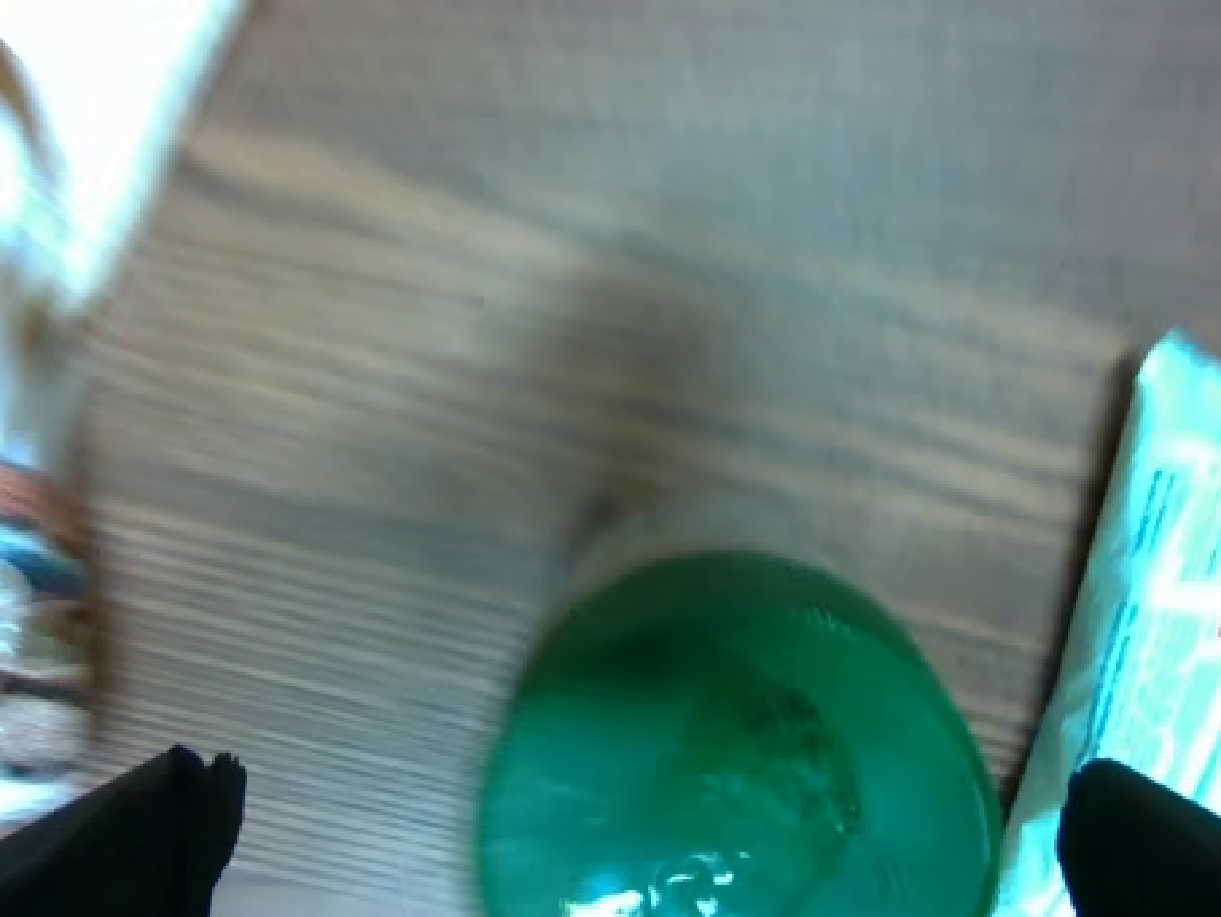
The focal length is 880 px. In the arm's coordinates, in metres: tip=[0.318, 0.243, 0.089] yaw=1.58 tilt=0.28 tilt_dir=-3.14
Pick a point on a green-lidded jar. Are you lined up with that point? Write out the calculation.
Green-lidded jar: pixel (738, 821)
Where the gripper would land: (646, 776)
Offset right in the picture ≈ 0.011 m
Offset up in the picture ≈ -0.005 m
Picture right, in the arm's axes = (cos(yaw), sin(yaw)) = (cos(1.58), sin(1.58)) = (-0.009, 1.000)
Picture up, in the arm's axes = (-sin(yaw), cos(yaw)) = (-1.000, -0.009)
Move = offset right * picture right + offset up * picture up = 0.011 * (-0.009, 1.000) + (-0.005) * (-1.000, -0.009) = (0.005, 0.011) m
Goal = tip + move = (0.318, 0.243) + (0.005, 0.011) = (0.323, 0.254) m
Length of the move = sqrt(0.005^2 + 0.011^2) = 0.012 m
Lined up (within 0.02 m)? 0.012 < 0.02, so yes
